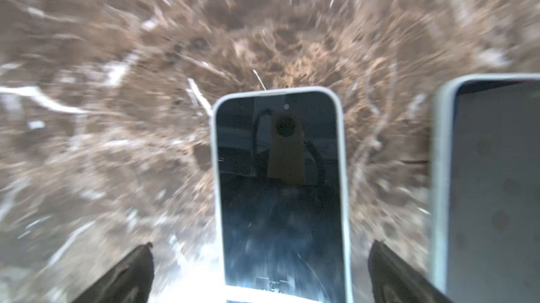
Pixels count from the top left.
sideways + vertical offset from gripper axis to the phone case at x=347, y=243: 2.1 inches right; 1.1 inches down
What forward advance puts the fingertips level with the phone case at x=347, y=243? 1.1 inches
